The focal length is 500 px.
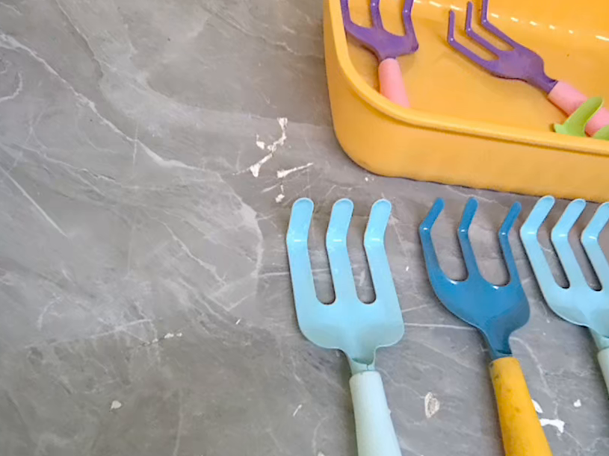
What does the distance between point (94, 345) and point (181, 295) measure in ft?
0.17

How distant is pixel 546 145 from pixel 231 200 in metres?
0.21

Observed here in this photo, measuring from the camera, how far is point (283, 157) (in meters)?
0.36

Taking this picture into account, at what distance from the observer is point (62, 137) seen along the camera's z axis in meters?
0.33

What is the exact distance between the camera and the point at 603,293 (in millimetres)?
340

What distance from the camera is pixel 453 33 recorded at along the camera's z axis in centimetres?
46.4

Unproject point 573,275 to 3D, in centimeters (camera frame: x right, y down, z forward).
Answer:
(18.9, 3.2, 34.7)

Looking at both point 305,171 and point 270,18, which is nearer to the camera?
point 305,171

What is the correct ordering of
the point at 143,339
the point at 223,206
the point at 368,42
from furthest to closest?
the point at 368,42 → the point at 223,206 → the point at 143,339

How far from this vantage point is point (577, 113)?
0.41m

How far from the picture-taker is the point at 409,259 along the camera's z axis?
13.05 inches

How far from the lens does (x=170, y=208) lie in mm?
317

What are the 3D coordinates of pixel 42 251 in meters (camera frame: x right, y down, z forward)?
(-0.146, 0.013, 0.283)

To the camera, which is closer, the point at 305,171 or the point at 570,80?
the point at 305,171

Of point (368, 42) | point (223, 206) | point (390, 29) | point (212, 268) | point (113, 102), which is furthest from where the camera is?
point (390, 29)

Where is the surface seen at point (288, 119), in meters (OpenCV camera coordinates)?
(-0.012, -0.074, 0.383)

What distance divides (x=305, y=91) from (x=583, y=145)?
20.2cm

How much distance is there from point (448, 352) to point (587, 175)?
0.16 meters

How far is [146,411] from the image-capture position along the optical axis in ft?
0.80

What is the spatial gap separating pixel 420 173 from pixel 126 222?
0.20 metres

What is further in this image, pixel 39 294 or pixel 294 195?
pixel 294 195

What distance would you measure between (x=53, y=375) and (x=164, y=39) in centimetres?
25.8

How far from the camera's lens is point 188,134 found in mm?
354
